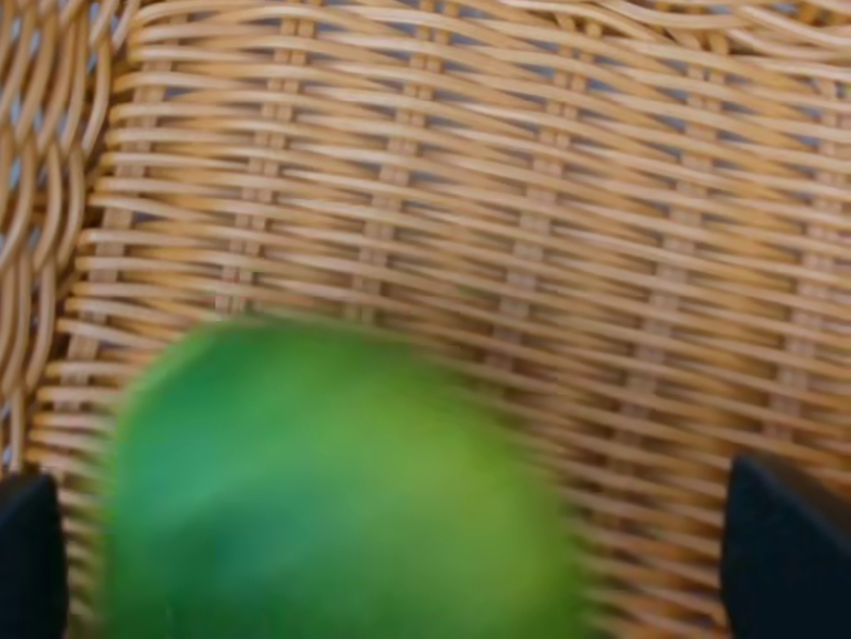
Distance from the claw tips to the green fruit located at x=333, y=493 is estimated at 1.8 centimetres.
